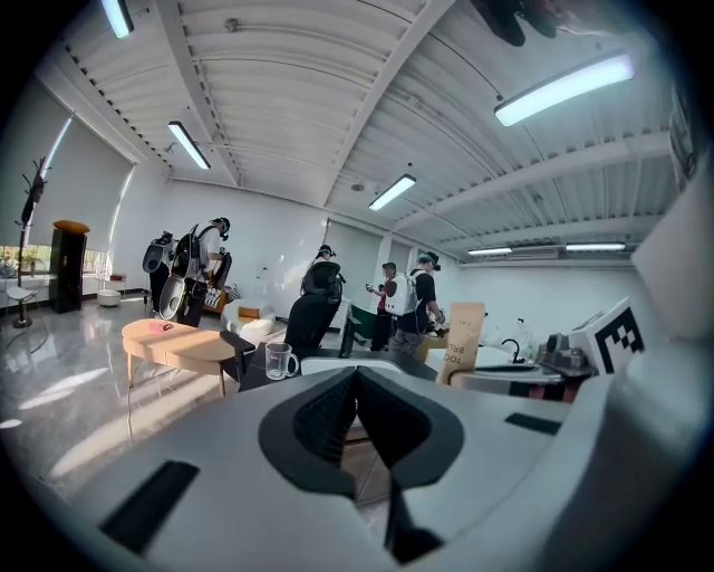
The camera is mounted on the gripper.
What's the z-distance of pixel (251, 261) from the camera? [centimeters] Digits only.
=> 311.7
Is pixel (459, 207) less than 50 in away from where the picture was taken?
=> no
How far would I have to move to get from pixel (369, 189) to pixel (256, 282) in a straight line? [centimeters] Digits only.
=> 285.2
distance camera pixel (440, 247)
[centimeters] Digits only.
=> 457.9
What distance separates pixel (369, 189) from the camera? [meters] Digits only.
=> 2.809
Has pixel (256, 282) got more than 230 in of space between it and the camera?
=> no
